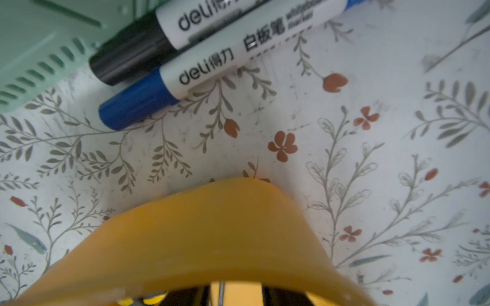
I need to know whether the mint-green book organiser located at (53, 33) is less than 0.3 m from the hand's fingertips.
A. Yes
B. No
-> A. Yes
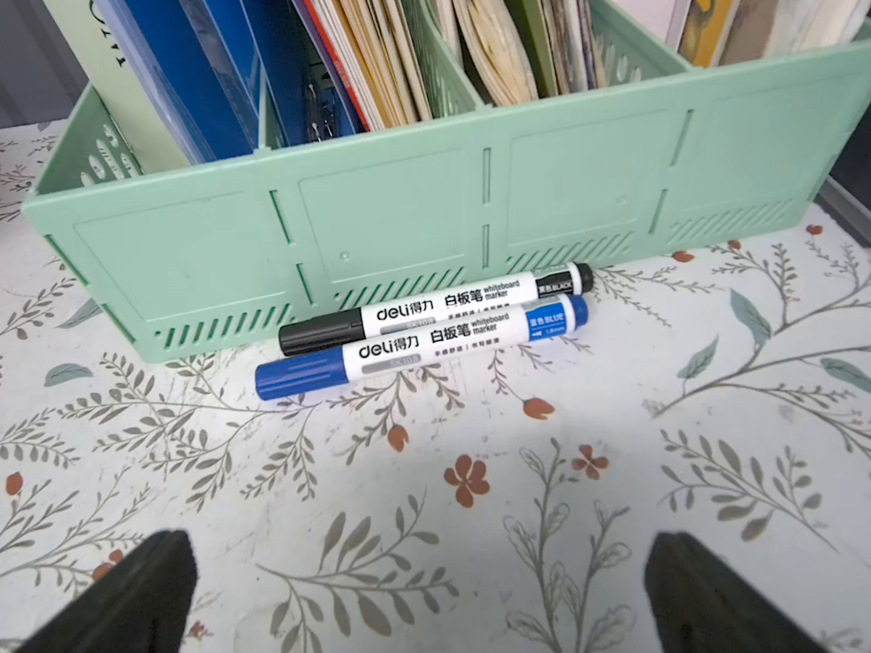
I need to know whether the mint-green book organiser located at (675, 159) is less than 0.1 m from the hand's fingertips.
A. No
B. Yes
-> A. No
